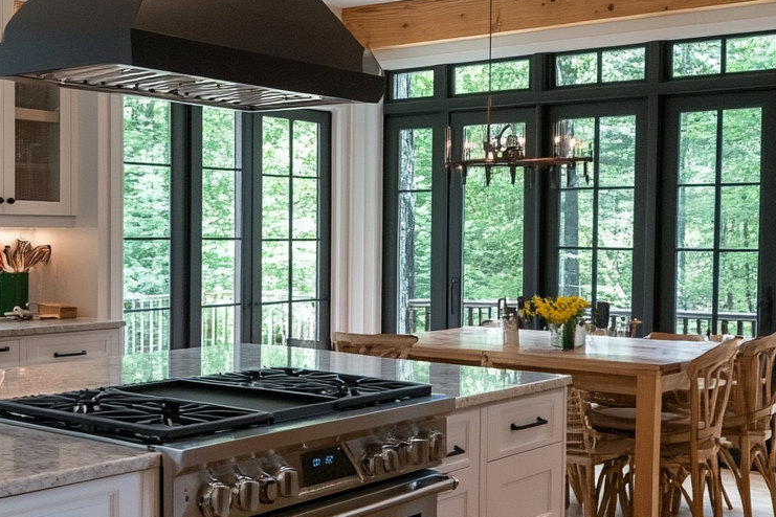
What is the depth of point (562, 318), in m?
5.289
